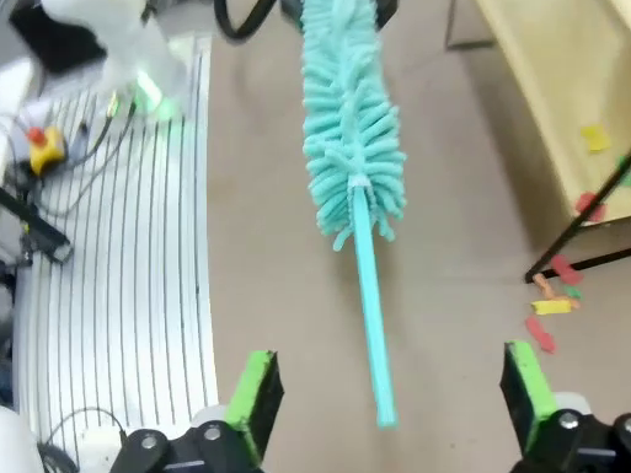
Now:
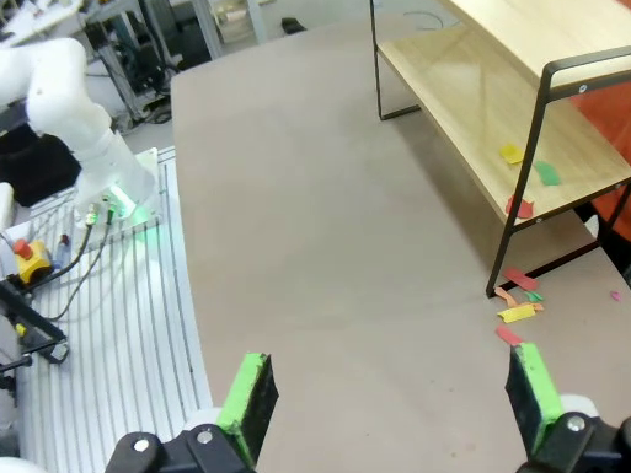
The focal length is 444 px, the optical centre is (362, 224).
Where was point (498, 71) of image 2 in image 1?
[591, 34]
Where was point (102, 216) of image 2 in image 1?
[125, 108]
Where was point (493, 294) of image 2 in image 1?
[531, 280]
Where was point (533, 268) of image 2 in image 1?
[578, 260]
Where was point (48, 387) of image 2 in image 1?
[47, 288]
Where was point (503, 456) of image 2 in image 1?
[500, 452]
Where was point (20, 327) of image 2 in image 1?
[24, 225]
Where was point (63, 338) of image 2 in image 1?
[66, 242]
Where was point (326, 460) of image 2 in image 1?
[323, 424]
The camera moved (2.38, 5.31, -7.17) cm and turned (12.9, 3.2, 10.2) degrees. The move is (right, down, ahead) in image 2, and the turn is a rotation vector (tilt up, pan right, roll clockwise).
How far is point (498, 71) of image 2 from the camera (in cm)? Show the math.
Same point in image 1: (591, 34)
Lens distortion: too large to triangulate
Depth by eye ≈ 61.6 cm
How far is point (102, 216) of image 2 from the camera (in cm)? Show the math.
Same point in image 1: (125, 108)
Lens distortion: too large to triangulate
Depth by eye ≈ 86.4 cm
